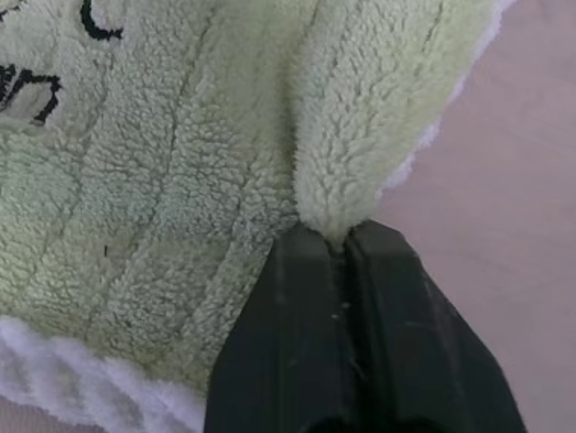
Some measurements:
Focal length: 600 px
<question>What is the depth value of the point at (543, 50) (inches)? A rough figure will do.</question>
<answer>5</answer>
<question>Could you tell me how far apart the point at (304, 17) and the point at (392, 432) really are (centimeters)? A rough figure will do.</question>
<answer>7</answer>
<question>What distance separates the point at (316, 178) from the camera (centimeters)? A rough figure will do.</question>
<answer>9</answer>
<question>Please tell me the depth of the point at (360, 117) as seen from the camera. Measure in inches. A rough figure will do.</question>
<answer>4</answer>
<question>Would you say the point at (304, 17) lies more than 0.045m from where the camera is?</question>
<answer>yes</answer>
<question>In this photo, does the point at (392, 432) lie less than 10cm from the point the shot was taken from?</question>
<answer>yes</answer>
